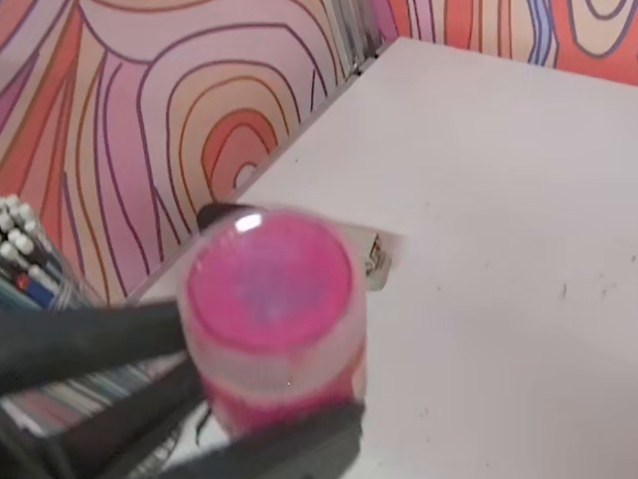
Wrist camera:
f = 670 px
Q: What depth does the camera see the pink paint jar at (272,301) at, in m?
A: That's 0.116 meters.
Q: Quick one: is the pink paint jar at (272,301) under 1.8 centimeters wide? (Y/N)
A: N
